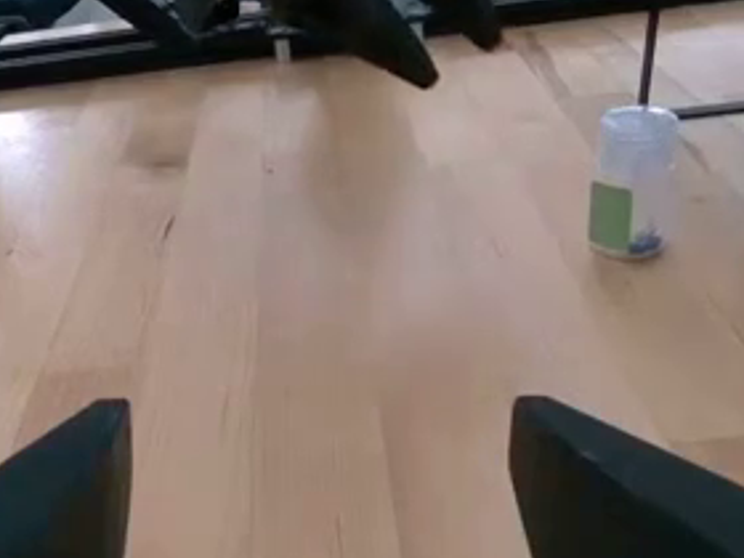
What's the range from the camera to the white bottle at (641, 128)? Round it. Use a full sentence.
Relative to the camera, the white bottle at (641, 128) sits at a depth of 36 cm.

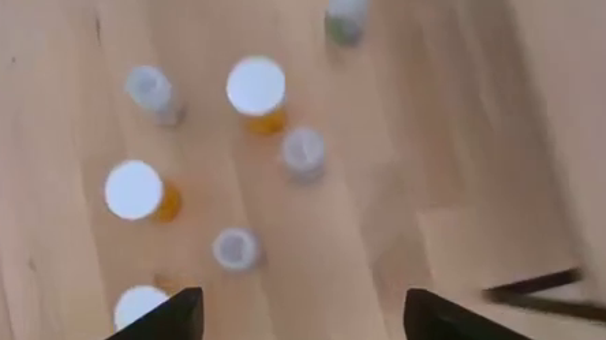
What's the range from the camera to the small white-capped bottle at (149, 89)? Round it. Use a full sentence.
Relative to the camera, the small white-capped bottle at (149, 89) sits at a depth of 34 cm.

